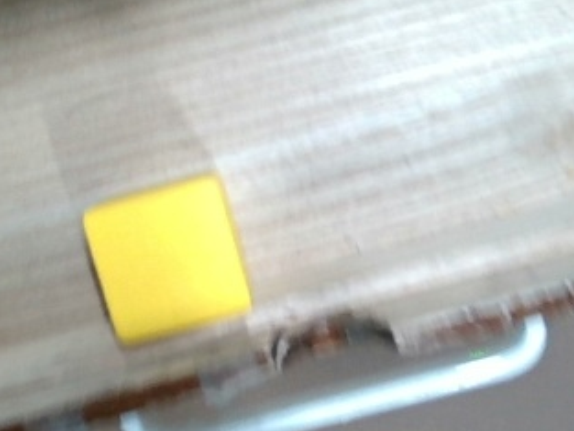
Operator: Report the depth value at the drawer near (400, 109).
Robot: The depth is 29 centimetres.
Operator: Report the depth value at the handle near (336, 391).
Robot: The depth is 29 centimetres.
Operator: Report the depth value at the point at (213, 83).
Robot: The depth is 28 centimetres.
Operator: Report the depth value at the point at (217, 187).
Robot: The depth is 24 centimetres.
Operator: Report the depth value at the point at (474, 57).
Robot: The depth is 29 centimetres.
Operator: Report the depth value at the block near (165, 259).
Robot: The depth is 24 centimetres.
